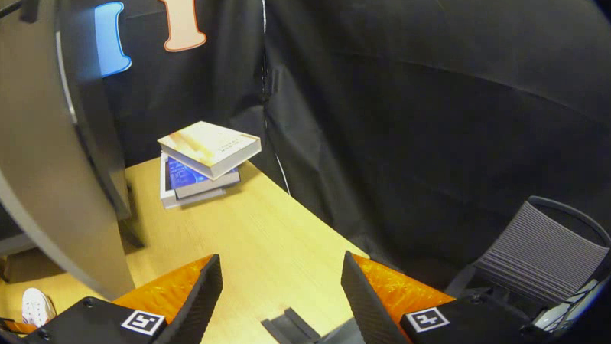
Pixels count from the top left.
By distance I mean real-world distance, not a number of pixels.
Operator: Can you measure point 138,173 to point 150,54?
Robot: ~0.454m
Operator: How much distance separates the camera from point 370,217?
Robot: ~0.884m
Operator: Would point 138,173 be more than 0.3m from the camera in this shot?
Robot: yep
